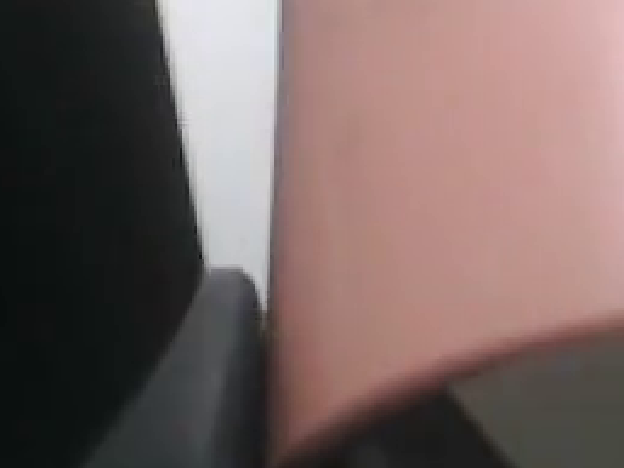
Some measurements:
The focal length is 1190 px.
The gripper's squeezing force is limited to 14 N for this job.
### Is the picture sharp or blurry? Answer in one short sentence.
The picture is blurry, with little fine detail.

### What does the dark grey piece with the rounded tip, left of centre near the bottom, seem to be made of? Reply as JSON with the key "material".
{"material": "plastic or rubber"}

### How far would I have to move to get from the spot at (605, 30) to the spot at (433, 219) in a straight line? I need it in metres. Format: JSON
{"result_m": 0.020}

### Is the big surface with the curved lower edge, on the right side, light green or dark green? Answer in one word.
Pink

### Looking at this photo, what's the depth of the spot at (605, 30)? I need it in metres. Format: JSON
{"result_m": 0.093}

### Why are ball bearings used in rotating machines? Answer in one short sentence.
They reduce friction between the moving parts while supporting the load.

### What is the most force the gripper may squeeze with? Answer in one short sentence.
The gripper may squeeze with at most 14 N.

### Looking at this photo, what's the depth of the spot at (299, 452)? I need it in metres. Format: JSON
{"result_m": 0.098}

